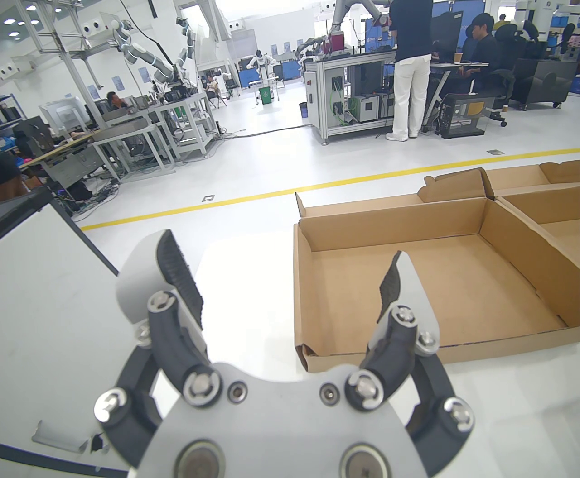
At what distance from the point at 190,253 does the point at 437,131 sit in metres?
3.174

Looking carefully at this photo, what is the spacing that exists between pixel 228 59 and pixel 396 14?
5.168 m

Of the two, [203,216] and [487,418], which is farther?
[203,216]

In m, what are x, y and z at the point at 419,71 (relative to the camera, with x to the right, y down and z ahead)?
(1.328, -1.649, 1.969)

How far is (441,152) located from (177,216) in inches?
110.96

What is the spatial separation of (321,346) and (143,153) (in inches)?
170.71

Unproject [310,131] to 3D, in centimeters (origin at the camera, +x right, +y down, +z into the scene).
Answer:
(43.8, -172.9, 335.7)

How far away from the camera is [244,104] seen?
5484mm

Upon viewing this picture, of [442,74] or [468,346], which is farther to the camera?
[442,74]

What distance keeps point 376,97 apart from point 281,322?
3.209 metres

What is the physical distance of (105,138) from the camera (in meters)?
2.946

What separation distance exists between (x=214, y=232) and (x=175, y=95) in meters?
2.601

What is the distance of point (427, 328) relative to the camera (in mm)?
80

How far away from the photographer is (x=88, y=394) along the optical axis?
0.362 metres

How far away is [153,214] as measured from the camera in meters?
2.269

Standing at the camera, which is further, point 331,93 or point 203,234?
point 331,93

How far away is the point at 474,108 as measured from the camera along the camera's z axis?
7.682 feet

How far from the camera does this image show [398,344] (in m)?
0.071

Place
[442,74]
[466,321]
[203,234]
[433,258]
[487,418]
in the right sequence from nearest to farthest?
[487,418]
[466,321]
[433,258]
[203,234]
[442,74]

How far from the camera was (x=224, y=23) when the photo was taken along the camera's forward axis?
489.9cm

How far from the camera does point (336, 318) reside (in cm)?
28.7

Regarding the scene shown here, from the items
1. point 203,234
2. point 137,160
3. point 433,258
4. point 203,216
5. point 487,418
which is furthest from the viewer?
point 137,160

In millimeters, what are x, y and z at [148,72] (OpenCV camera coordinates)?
(-2488, -3152, 3787)
